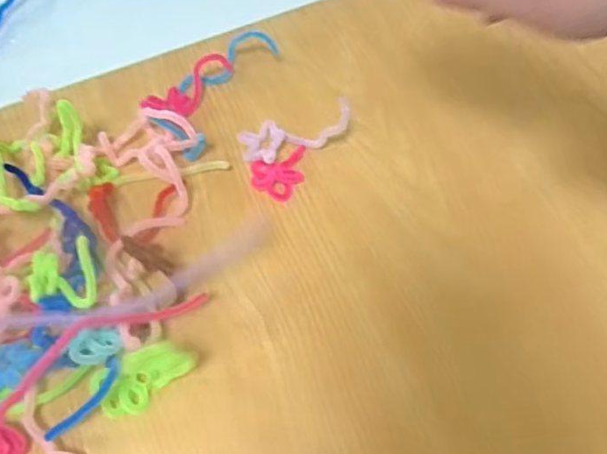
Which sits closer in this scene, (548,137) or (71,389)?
(71,389)

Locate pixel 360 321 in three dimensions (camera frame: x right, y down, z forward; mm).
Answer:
(41, 68, 432)

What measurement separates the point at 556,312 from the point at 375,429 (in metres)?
0.156

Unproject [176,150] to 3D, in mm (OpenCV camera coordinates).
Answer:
(-106, -64, 501)

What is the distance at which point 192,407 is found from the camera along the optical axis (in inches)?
16.10

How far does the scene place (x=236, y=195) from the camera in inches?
19.16

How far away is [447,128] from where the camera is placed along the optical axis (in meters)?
0.513

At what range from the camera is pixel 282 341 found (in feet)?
1.397

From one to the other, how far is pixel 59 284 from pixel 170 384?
0.337 feet

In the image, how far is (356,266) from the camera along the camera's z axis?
1.486 ft

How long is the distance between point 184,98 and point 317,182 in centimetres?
14.3

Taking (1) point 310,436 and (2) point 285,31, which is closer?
(1) point 310,436

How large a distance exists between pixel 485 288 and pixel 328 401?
0.142m

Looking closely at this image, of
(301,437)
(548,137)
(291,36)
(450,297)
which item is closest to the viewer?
(301,437)

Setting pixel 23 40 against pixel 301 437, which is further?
pixel 23 40

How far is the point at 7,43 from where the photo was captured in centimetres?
58.4

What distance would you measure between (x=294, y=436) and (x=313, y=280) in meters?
0.112

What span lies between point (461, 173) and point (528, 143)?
6.5 cm

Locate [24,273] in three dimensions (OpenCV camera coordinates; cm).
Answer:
(-20.2, 3.4, 43.4)

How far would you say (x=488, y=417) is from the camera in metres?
0.394

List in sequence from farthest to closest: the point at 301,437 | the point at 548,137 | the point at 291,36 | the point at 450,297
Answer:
the point at 291,36 → the point at 548,137 → the point at 450,297 → the point at 301,437

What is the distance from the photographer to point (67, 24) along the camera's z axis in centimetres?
60.0

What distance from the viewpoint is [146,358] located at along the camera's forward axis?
35.8 cm
